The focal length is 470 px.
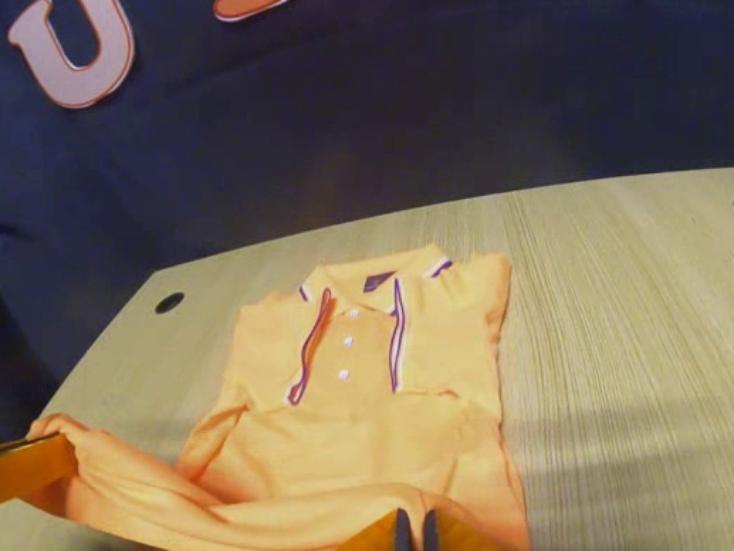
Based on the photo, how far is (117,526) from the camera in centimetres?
18.0

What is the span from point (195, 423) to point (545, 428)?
30.2 cm

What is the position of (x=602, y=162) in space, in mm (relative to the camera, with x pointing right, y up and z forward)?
(314, 184, 543)

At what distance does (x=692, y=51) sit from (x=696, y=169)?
0.677ft

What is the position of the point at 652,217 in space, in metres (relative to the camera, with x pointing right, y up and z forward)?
(0.324, 0.086, 0.446)

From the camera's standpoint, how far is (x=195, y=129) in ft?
1.940

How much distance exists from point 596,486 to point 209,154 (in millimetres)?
644

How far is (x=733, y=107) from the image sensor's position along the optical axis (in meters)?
0.426

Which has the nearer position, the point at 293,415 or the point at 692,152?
the point at 293,415

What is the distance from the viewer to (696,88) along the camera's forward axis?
42.9cm

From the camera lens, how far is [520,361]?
32.9 centimetres

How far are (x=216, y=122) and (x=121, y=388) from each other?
41.3 centimetres

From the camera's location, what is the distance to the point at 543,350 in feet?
1.085

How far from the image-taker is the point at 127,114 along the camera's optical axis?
0.578 meters

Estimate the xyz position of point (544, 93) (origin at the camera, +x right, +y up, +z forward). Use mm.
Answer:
(211, 265, 493)

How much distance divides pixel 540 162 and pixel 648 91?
0.628 ft

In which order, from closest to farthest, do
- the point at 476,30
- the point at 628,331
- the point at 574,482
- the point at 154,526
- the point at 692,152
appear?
the point at 154,526 → the point at 574,482 → the point at 628,331 → the point at 476,30 → the point at 692,152

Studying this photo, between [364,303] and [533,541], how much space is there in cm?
30.2

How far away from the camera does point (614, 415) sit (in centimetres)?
25.5

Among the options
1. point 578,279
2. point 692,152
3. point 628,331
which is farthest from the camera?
point 692,152

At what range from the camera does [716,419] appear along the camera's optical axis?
21.7 centimetres

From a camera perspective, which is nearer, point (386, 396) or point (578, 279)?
point (386, 396)

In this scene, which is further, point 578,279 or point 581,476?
point 578,279
